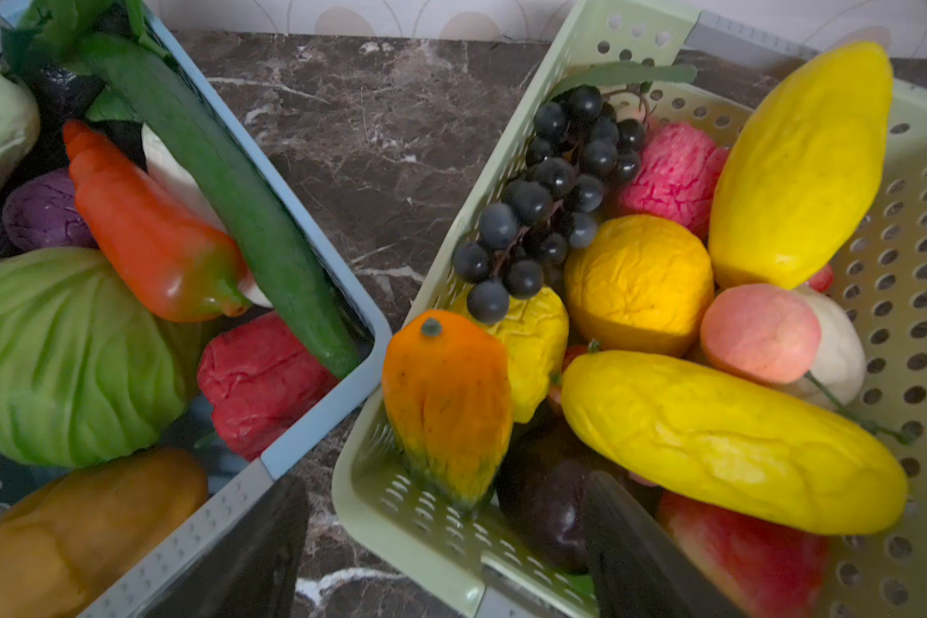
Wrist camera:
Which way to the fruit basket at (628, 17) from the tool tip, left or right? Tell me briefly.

Right, that's it.

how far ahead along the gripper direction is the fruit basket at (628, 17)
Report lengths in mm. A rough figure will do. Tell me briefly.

200 mm or so.

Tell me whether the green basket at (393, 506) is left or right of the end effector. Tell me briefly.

Left!

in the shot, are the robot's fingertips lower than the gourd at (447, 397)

Yes.

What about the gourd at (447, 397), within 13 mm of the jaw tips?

No.

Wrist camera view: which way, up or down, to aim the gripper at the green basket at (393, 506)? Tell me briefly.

Nudge it down.

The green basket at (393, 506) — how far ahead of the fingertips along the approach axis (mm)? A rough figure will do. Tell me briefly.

About 30 mm, forward only.

